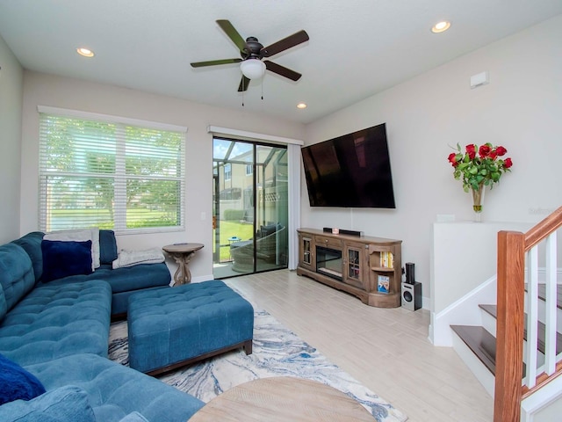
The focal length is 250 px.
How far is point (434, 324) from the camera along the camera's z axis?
2305 millimetres

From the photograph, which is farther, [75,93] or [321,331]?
[75,93]

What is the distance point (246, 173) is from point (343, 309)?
2.82 m

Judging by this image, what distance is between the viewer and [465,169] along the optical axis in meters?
2.45

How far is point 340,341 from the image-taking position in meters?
2.34

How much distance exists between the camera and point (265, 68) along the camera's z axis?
234 centimetres

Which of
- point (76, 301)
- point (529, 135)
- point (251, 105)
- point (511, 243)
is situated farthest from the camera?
point (251, 105)

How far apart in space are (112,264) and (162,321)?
1.73 meters

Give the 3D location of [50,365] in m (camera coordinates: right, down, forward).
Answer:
(-1.09, 0.73, 1.20)

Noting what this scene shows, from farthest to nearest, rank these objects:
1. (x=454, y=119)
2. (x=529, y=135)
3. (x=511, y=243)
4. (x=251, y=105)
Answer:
(x=251, y=105) > (x=454, y=119) > (x=529, y=135) > (x=511, y=243)

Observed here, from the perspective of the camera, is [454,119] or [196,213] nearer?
[454,119]

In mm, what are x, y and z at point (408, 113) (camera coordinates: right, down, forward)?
(1671, -1269, 3330)

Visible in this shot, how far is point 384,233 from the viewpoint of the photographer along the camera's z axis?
144 inches

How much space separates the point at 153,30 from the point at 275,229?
3.51 metres

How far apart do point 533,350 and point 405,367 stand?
36.1 inches

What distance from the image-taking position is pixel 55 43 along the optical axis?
2.54 meters

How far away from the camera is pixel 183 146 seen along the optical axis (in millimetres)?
3973

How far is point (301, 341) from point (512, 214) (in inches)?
92.6

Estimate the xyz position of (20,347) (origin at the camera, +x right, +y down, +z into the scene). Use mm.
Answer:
(-1387, 728, 1356)

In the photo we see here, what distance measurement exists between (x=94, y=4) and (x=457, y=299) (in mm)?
3998

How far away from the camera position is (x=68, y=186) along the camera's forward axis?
10.6ft

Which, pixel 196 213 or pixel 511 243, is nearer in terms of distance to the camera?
pixel 511 243

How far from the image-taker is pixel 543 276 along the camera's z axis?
222 centimetres
